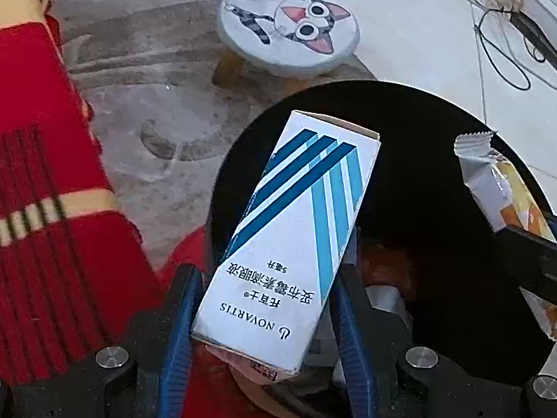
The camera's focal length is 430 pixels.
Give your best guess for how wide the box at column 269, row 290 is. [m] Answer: 0.027 m
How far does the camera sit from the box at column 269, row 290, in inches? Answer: 4.0 in
